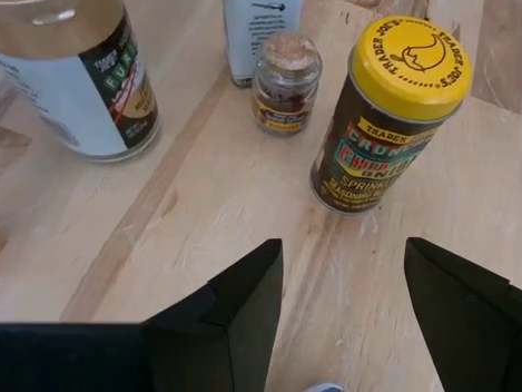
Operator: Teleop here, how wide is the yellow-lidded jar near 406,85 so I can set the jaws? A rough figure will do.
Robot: I'd put it at 0.04 metres.
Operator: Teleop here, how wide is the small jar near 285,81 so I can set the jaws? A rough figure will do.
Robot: I'd put it at 0.04 metres.
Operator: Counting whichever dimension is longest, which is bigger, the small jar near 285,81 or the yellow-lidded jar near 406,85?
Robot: my pick is the yellow-lidded jar
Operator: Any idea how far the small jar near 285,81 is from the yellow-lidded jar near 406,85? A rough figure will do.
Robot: Just about 0.09 metres.
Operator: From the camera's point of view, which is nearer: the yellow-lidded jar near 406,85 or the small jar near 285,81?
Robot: The yellow-lidded jar is the nearer one.
